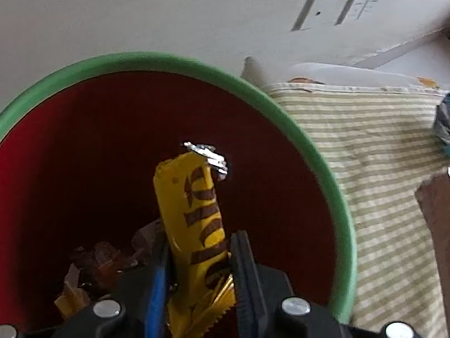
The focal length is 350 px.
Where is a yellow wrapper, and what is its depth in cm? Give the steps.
Pixel: (184, 187)
Opposite edges: (172, 254), (227, 248)
Apparent size = sqrt((227 - 172)^2 + (254 - 248)^2) = 55 px
Physical size ≈ 1.7 cm
Distance from the camera = focal length * physical size / apparent size = 350 * 1.7 / 55 = 10.8 cm
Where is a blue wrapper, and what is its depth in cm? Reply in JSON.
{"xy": [449, 126], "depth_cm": 30.4}
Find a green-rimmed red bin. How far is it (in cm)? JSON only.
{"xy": [57, 177], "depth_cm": 26.8}
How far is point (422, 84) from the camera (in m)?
0.40
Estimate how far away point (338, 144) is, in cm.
28.4
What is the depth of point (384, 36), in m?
1.04
